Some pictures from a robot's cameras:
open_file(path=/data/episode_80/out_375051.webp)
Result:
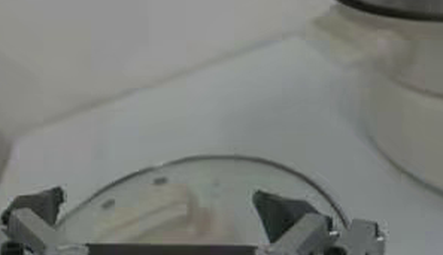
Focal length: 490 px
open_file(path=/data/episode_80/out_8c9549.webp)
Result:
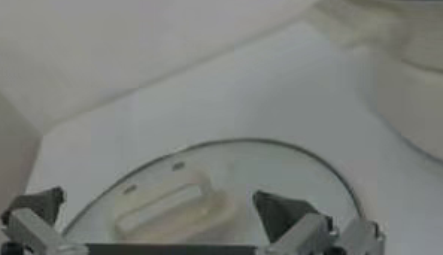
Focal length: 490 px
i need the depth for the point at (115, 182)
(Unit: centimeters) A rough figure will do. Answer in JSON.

{"answer_cm": 52}

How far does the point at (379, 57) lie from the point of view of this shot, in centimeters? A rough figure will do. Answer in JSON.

{"answer_cm": 39}

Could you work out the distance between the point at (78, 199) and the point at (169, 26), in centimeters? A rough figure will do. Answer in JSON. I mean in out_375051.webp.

{"answer_cm": 27}

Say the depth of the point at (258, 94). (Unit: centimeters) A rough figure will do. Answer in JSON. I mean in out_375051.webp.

{"answer_cm": 58}

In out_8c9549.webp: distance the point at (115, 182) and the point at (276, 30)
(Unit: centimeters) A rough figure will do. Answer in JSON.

{"answer_cm": 32}

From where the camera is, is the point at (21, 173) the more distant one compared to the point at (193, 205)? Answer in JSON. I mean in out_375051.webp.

{"answer": true}

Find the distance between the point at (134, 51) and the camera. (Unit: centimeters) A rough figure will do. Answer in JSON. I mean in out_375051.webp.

{"answer_cm": 66}

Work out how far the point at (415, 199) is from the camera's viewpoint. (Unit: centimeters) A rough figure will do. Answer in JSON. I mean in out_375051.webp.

{"answer_cm": 39}

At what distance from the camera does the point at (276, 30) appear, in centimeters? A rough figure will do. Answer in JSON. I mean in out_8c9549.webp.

{"answer_cm": 69}

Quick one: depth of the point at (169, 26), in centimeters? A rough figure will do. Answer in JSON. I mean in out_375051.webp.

{"answer_cm": 65}

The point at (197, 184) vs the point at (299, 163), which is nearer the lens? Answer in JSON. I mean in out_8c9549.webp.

{"answer": "point at (197, 184)"}

